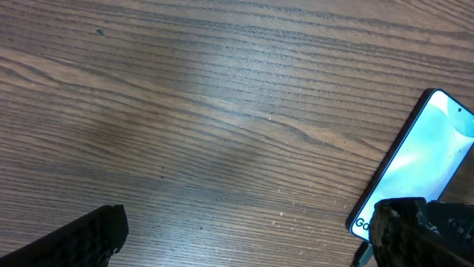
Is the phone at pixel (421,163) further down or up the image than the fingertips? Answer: up
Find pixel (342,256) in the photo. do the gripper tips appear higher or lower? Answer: higher
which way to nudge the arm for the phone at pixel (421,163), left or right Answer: right
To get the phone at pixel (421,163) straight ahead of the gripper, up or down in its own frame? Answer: down
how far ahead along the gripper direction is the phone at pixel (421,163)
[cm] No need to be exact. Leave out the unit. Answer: 12
